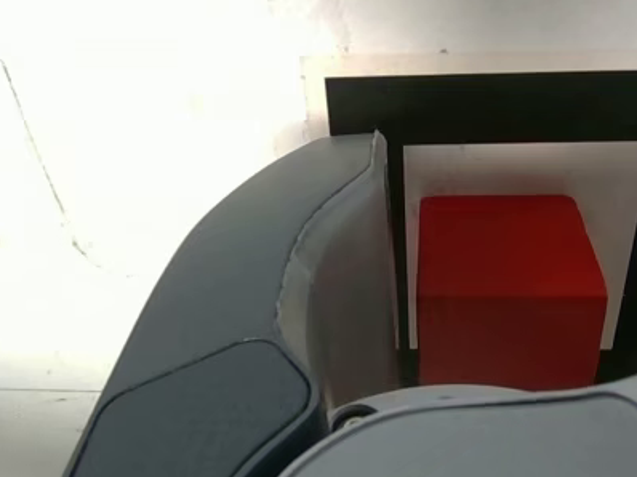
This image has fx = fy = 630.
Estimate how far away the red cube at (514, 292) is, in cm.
12.7
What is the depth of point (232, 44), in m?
0.147
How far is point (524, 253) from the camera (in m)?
0.137
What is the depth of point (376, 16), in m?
0.141
